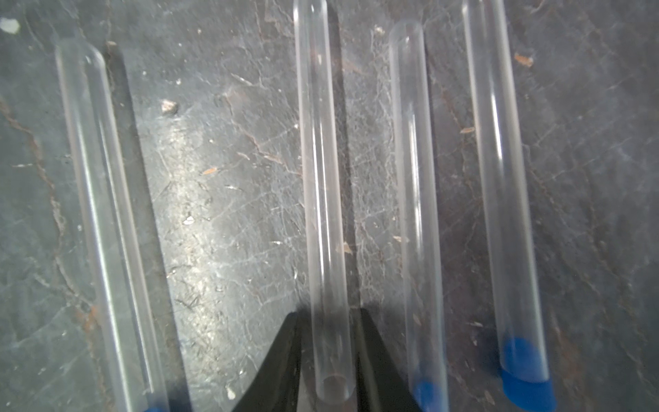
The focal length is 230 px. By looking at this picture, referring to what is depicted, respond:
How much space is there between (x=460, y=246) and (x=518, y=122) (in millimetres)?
58

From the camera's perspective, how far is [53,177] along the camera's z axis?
9.7 cm

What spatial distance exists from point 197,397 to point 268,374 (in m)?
0.059

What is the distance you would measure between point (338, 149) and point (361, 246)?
0.134ft

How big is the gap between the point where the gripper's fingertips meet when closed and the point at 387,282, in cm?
3.3

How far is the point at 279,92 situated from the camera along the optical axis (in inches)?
3.92

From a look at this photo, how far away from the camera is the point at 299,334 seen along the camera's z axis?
93 mm

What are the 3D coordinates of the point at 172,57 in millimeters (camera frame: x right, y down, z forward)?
(-65, -57, 98)

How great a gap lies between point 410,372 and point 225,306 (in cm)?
8.5

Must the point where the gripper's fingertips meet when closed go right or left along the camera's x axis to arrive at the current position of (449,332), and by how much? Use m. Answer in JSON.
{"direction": "right", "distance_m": 0.055}

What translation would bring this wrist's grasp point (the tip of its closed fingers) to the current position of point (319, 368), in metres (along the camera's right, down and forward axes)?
(-0.003, 0.015, 0.000)

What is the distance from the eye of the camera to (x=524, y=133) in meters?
0.103

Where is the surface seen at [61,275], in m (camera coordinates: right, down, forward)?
(-0.110, 0.030, 0.097)

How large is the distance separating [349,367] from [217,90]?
0.121 metres

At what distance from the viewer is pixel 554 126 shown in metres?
0.103

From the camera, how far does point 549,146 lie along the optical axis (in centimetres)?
10.3

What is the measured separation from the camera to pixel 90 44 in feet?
0.320

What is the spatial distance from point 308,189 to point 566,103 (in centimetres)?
12.1

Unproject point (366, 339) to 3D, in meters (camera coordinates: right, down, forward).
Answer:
(0.015, 0.046, 0.082)

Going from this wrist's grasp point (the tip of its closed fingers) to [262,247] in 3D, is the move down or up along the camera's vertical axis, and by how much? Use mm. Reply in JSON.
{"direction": "up", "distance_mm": 32}

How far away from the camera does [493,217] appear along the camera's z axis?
0.326ft

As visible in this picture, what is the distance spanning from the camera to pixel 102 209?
97 millimetres
